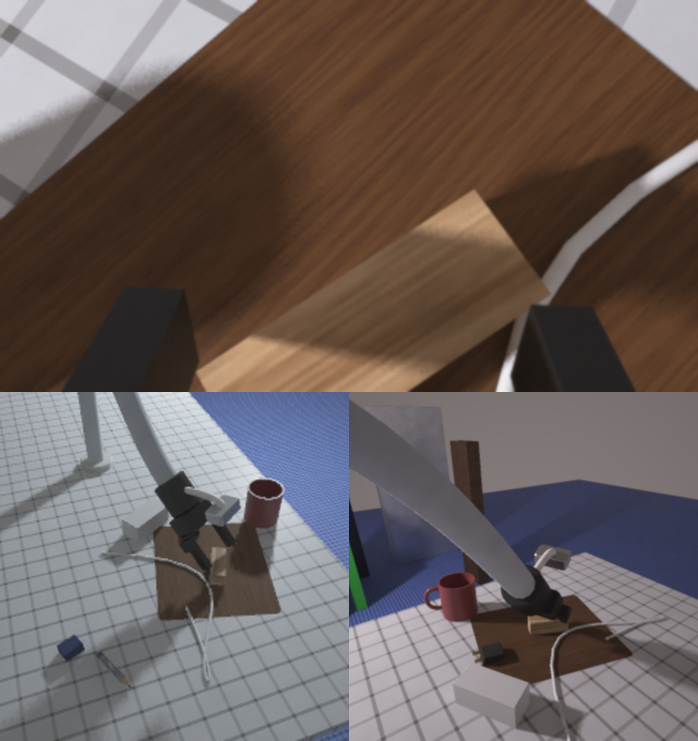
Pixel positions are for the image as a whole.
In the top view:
Right now, the block is 1.5 cm from the gripper tips.
